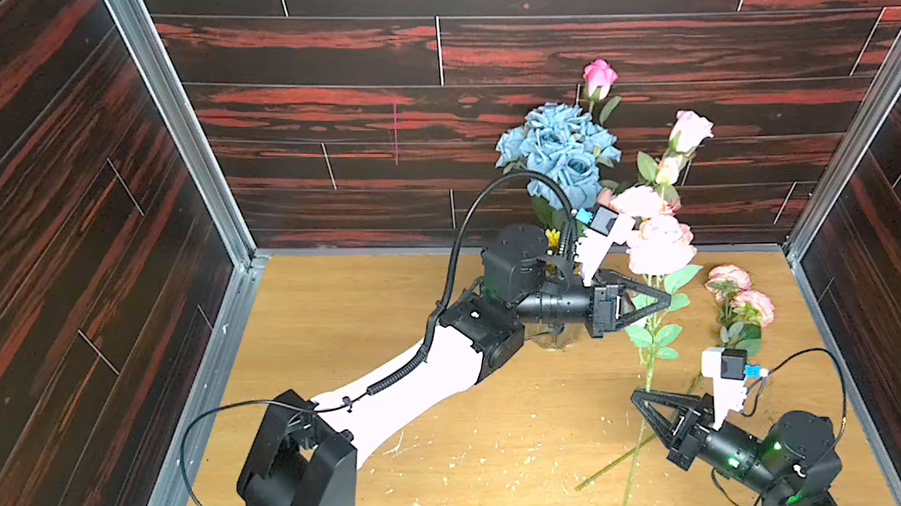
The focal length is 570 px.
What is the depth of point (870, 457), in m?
0.94
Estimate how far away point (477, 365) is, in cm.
60.1
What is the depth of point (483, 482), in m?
0.91
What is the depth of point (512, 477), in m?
0.91
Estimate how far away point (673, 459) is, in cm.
67.8
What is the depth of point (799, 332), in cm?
109.5
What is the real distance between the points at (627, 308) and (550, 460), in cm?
35.5
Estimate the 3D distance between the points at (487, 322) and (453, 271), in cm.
11.1
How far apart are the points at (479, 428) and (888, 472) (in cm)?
69.2
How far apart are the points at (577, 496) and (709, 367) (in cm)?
33.9
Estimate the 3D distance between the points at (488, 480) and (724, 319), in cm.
53.8
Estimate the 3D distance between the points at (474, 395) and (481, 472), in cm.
14.5
